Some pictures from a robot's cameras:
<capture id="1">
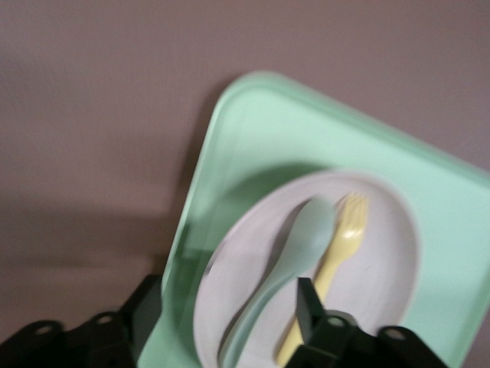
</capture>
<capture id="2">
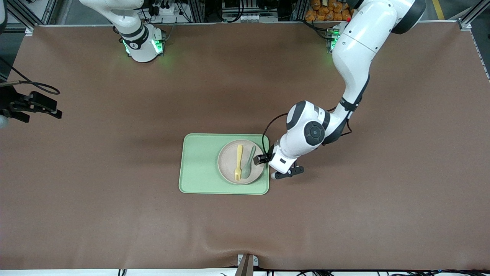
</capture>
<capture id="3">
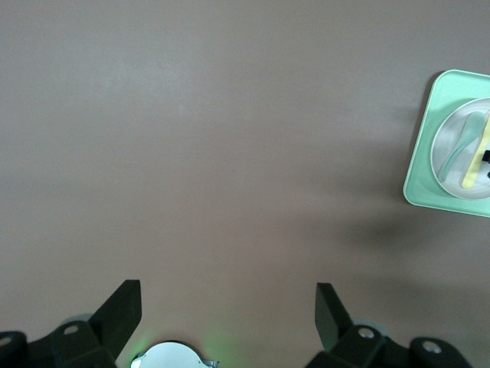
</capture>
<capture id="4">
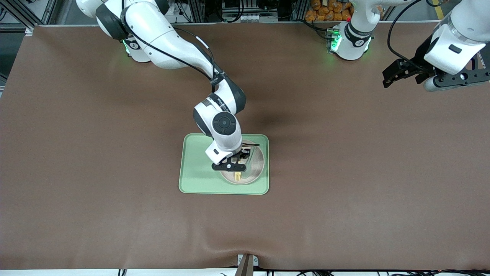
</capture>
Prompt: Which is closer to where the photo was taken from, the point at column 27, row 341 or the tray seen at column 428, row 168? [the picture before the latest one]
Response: The point at column 27, row 341.

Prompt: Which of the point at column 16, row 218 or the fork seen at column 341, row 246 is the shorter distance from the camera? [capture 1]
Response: The point at column 16, row 218.

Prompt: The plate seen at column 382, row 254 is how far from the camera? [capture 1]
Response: 0.258 m.

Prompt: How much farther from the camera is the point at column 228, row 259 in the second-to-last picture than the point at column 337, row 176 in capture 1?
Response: 0.422 m.

